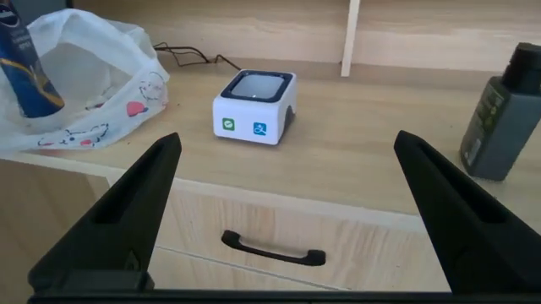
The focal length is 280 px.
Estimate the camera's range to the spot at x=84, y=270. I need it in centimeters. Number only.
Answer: 6
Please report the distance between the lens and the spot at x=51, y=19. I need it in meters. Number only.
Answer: 0.50
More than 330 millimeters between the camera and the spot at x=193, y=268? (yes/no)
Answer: yes
